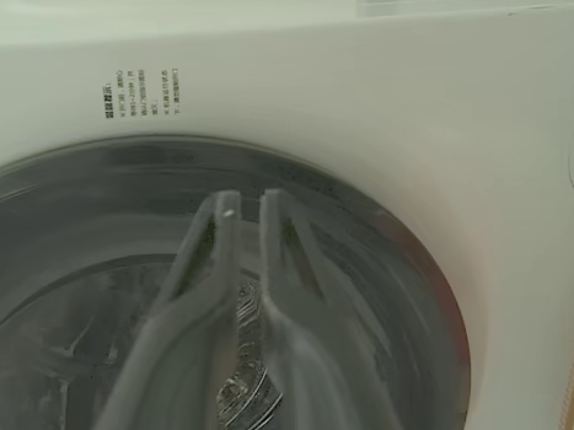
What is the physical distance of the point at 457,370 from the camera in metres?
0.50

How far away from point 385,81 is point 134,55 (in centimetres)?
16.8

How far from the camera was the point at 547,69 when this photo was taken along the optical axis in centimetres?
44.0

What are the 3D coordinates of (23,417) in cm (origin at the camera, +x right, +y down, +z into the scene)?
(-21.1, 16.2, 48.5)

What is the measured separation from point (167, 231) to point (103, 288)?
0.09 m

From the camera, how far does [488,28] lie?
0.42 metres

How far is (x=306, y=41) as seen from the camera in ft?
1.29

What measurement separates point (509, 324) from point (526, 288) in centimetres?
3.6

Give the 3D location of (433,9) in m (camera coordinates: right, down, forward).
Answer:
(0.100, -0.142, 0.414)

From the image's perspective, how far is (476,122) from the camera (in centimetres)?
44.2

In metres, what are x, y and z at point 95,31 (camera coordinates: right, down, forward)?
(-0.119, -0.114, 0.370)

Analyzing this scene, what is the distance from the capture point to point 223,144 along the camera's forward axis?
0.39 m

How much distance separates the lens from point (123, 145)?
0.37 m

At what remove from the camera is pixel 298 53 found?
15.52 inches

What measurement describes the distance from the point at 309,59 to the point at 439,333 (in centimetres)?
23.3

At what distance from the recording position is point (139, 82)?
1.237 feet

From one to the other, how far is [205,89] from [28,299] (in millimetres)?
195

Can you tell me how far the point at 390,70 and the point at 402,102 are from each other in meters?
0.03
